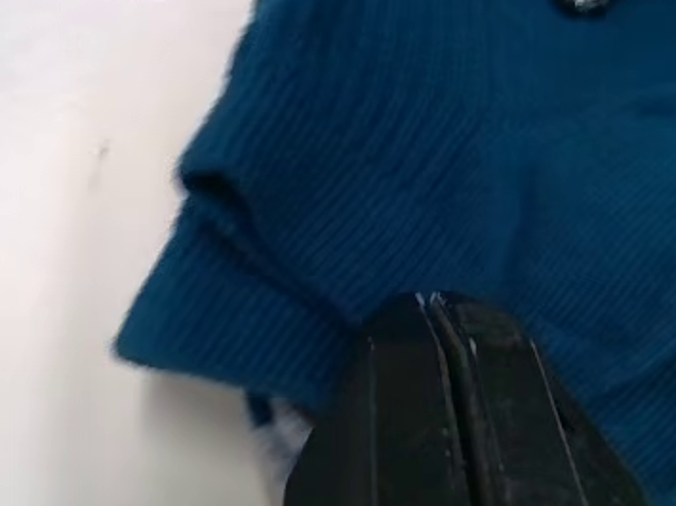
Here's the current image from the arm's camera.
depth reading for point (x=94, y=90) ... 143 mm
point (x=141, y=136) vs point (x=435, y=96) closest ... Point (x=435, y=96)
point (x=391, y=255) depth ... 98 mm
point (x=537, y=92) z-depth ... 116 mm
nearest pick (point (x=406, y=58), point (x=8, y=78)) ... Point (x=406, y=58)
